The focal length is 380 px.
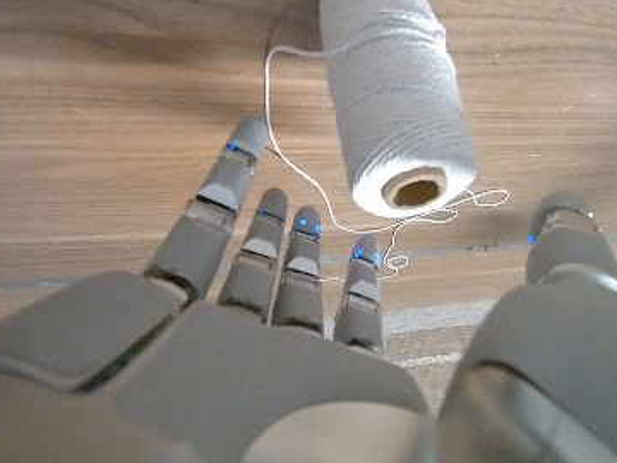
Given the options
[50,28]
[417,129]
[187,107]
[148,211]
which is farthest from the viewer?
[148,211]

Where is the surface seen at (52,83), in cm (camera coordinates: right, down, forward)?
(-13.2, -7.1, 20.5)

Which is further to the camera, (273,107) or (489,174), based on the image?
(489,174)

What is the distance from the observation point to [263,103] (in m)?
0.24

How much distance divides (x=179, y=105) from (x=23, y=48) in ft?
0.24

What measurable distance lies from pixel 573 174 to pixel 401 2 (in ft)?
1.04

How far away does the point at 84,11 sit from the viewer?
0.575 ft

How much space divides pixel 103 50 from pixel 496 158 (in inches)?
11.72

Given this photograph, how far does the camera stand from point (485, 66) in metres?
0.23

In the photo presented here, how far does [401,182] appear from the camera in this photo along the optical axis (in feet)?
0.47

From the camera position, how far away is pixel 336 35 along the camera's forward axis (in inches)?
6.52

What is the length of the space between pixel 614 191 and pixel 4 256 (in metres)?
0.63

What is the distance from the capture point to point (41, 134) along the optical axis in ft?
0.77

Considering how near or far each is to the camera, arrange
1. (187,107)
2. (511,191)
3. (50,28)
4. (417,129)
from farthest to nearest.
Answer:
(511,191) → (187,107) → (50,28) → (417,129)

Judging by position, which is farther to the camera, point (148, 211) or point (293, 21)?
point (148, 211)

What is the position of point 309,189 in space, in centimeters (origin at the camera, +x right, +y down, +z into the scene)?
(0.2, -3.3, 32.6)

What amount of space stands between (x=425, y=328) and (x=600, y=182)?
398 millimetres

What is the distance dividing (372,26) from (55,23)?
0.467ft

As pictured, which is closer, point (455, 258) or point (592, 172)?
point (592, 172)

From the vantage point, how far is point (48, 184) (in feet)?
0.90

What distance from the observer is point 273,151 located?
0.903 feet

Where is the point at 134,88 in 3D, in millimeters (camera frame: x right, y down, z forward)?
(-94, -72, 214)

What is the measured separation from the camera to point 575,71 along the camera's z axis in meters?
0.25
